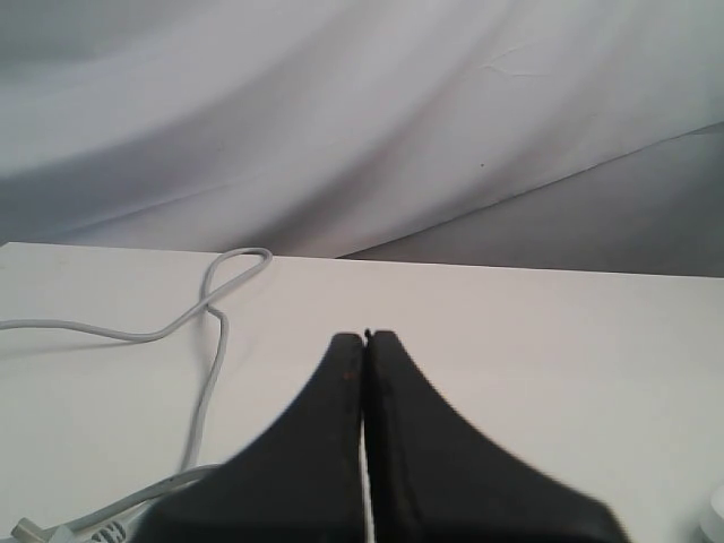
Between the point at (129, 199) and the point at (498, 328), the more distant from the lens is the point at (129, 199).
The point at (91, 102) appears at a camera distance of 0.867 m.
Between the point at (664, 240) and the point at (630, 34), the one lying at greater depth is the point at (664, 240).
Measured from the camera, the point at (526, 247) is 0.973 m away.
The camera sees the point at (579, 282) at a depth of 0.671 m.
